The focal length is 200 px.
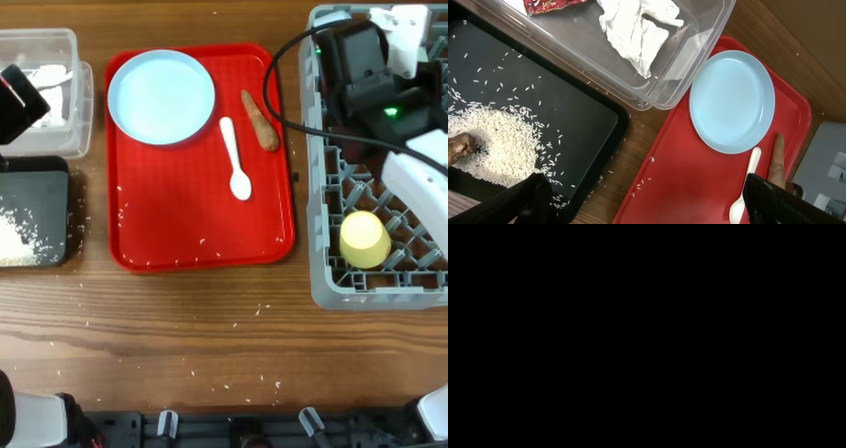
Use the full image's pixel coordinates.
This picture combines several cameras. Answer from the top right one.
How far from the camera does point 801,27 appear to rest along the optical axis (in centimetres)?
43.0

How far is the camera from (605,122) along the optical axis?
31.3cm

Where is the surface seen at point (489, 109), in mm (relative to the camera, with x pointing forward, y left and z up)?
(264, 209, 5)

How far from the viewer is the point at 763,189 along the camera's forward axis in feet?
0.261

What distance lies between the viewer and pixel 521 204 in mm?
75

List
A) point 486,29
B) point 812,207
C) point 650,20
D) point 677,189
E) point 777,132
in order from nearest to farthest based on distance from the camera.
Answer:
point 812,207, point 486,29, point 650,20, point 677,189, point 777,132

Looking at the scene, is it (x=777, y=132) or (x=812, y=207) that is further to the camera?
(x=777, y=132)

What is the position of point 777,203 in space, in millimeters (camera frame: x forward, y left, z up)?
(71, -46, -32)

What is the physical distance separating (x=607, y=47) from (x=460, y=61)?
187 mm

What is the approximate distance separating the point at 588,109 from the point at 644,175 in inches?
5.53

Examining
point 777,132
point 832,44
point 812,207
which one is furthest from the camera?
point 832,44

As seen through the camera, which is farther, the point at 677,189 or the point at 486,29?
the point at 677,189

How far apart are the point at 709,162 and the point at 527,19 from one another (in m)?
0.367

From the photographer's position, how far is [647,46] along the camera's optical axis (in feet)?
0.974

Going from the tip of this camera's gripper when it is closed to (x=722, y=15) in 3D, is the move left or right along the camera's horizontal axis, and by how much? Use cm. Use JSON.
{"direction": "right", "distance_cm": 9.5}

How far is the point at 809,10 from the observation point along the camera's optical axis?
1.421ft

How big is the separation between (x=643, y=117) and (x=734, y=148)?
0.181 meters

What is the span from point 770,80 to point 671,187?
273mm

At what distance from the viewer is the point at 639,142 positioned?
331mm

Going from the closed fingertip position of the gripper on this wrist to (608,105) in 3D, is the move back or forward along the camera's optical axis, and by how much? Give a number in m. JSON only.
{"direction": "forward", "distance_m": 0.215}

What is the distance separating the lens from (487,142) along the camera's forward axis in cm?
26.4

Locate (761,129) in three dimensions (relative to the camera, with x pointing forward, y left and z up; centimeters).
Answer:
(38.3, -21.7, -3.3)

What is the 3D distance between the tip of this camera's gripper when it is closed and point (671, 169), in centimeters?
26.4

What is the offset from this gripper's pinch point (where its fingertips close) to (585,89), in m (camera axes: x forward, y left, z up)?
(0.203, 0.091, 0.067)

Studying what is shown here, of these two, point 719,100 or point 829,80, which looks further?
point 829,80

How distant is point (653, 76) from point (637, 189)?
187 millimetres

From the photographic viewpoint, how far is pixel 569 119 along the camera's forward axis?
11.66 inches
